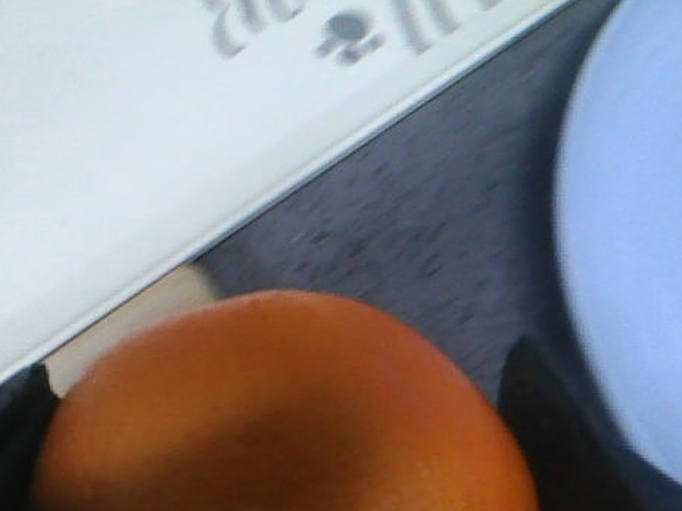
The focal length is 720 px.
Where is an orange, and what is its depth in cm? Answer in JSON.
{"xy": [276, 476], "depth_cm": 8.1}
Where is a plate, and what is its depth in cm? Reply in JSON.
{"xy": [662, 175], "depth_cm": 22.3}
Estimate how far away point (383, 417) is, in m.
0.09
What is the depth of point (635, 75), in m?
0.22
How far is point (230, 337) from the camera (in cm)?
9.3
